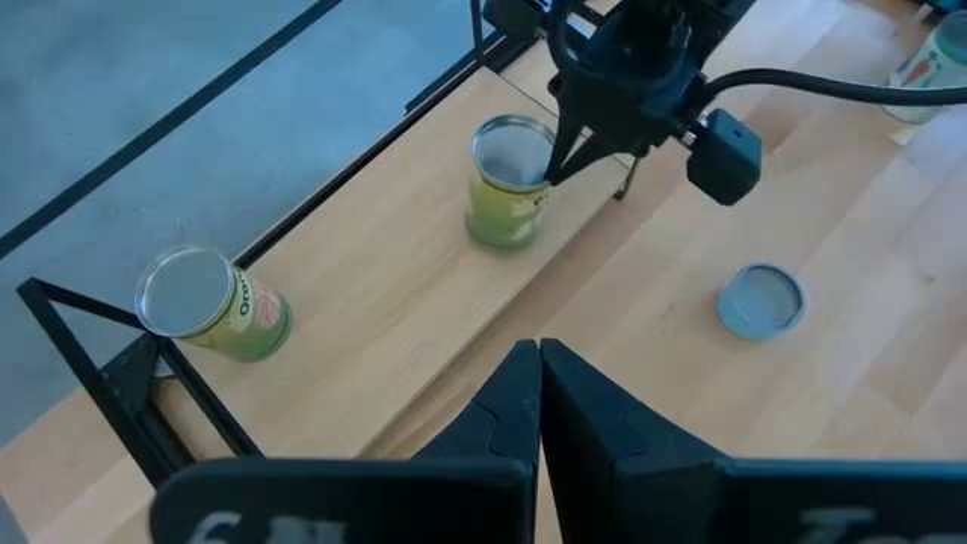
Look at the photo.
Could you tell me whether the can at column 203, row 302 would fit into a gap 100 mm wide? Yes
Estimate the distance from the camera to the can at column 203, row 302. Around 340 mm
